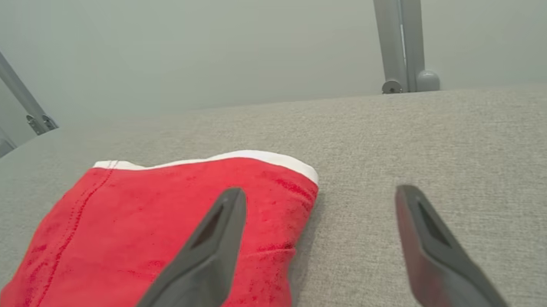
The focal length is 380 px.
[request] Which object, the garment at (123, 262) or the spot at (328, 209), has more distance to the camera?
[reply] The spot at (328, 209).
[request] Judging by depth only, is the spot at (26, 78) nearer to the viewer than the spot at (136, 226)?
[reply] No.
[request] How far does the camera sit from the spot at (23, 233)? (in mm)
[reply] About 351 mm.
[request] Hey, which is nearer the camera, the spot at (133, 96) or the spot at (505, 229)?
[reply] The spot at (505, 229).
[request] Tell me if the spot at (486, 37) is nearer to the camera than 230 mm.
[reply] No.
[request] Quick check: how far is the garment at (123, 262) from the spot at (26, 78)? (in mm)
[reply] About 967 mm.
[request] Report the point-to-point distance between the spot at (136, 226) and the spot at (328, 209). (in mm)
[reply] About 116 mm.
